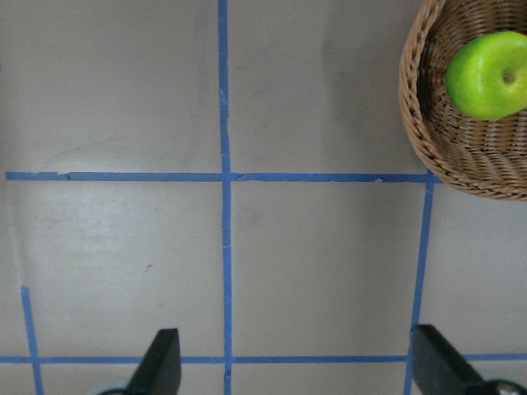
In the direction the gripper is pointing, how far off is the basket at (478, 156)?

around 0.27m

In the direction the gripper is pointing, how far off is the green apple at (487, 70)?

around 0.20m

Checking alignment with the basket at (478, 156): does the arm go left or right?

right

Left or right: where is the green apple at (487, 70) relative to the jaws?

right

